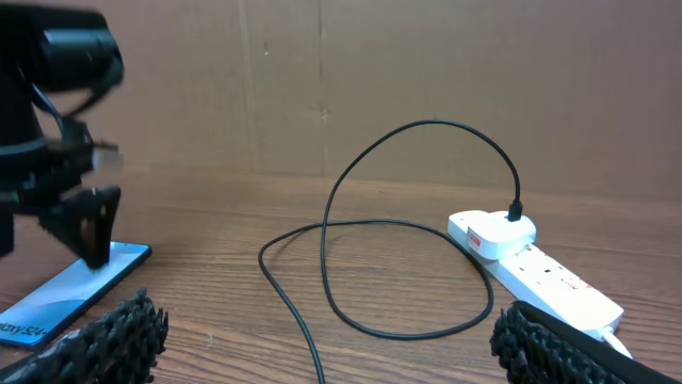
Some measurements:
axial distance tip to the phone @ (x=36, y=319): 0.18 m
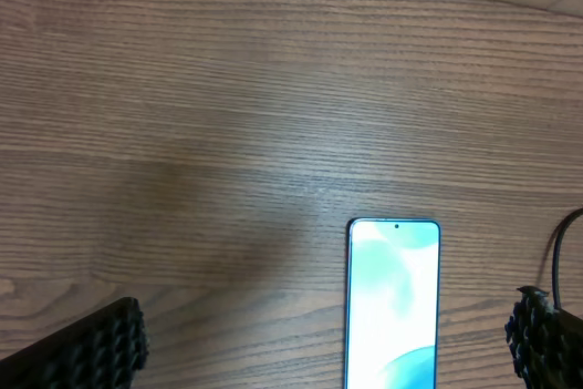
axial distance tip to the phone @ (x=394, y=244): 0.16 m
